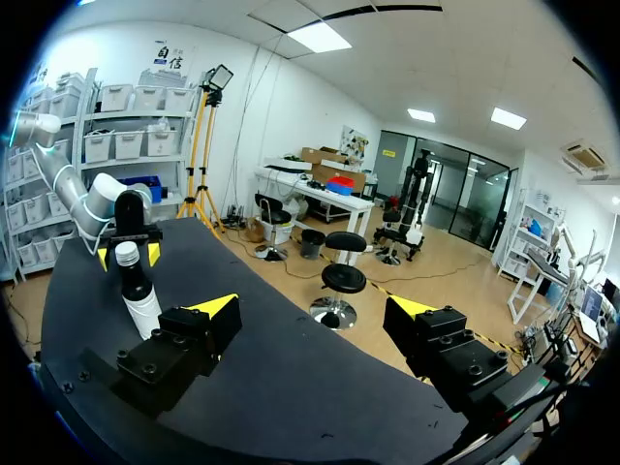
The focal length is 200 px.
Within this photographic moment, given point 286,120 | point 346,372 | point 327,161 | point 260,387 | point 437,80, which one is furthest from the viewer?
point 327,161

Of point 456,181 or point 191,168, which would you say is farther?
point 456,181

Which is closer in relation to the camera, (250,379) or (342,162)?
(250,379)

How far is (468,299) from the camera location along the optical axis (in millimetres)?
1848

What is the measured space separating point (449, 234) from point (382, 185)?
240.5cm

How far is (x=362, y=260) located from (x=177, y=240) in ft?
7.31

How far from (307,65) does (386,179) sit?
393.1cm

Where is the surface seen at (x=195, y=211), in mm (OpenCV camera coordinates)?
(-1387, -194, 2083)

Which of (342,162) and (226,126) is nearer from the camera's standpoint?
(226,126)

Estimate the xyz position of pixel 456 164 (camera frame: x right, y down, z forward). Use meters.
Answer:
(3.654, -1.650, 4.140)

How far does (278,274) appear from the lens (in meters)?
1.89

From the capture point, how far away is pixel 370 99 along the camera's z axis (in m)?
3.58

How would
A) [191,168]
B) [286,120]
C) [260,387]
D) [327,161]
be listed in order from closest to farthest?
1. [260,387]
2. [191,168]
3. [286,120]
4. [327,161]

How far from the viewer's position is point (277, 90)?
244.2 cm

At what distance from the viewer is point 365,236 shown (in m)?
3.28

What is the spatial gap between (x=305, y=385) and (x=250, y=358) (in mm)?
110

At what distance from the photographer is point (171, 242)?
0.59m

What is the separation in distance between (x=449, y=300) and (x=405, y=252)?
1.23m

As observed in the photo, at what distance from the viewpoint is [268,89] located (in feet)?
7.66

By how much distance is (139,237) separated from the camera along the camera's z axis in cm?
27.7

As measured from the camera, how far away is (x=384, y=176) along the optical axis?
5542mm

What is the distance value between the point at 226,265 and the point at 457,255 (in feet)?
13.22

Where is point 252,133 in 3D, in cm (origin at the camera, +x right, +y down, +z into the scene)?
(-84.5, -129.2, 247.4)
